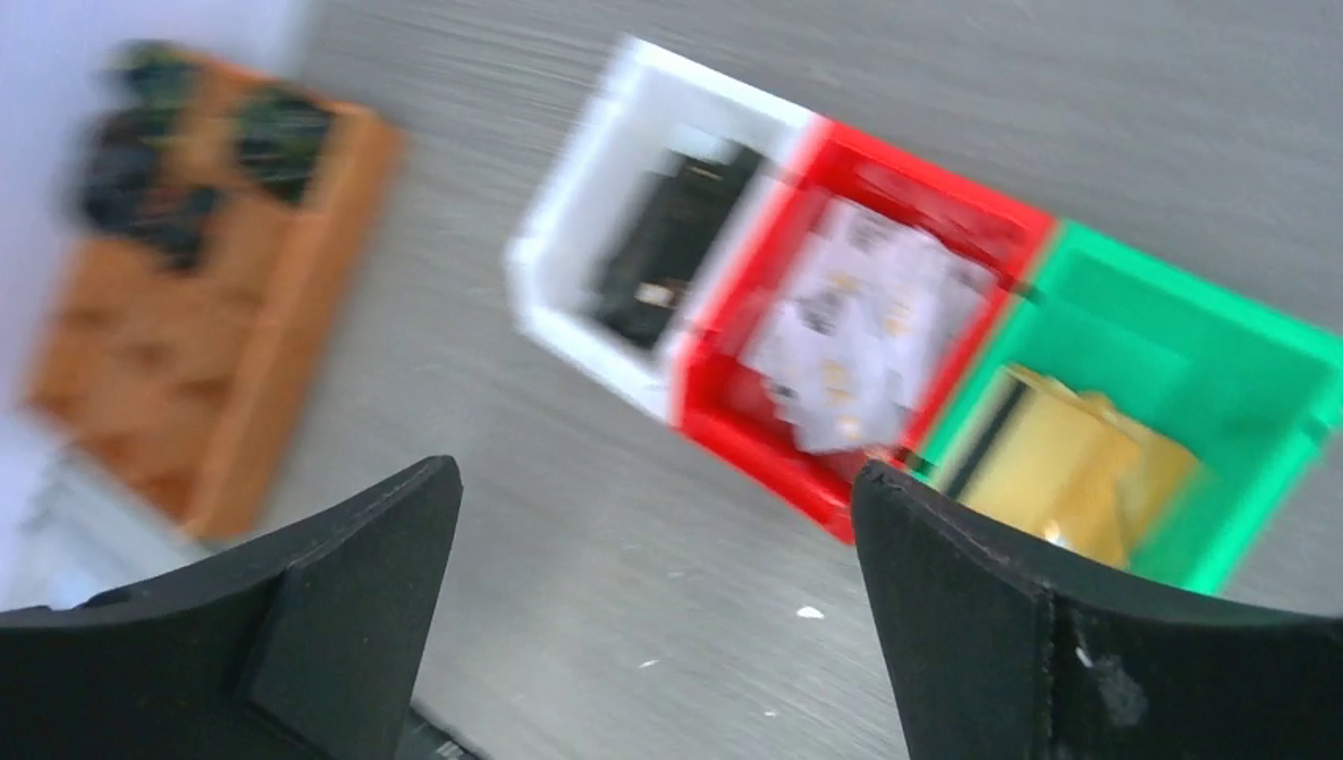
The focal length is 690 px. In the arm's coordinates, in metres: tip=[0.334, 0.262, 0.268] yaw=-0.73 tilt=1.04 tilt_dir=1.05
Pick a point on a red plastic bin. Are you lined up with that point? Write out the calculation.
Red plastic bin: at (985, 225)
Going straight down, the gripper lands at: (797, 474)
Gap right in the image ≈ 0.094 m
Gap up in the image ≈ 0.115 m
Image right, in the arm's axes = (cos(yaw), sin(yaw)) = (cos(-0.73), sin(-0.73)) = (0.745, -0.667)
Image up, in the arm's axes = (-sin(yaw), cos(yaw)) = (0.667, 0.745)
Move = gap right × image right + gap up × image up = 0.094 × (0.745, -0.667) + 0.115 × (0.667, 0.745) = (0.147, 0.023) m
Goal = tip + move = (0.334, 0.262) + (0.147, 0.023) = (0.481, 0.285) m
Length of the move = √(0.147² + 0.023²) = 0.149 m
Lined up (within 0.02 m)? 0.149 ≥ 0.02, so no
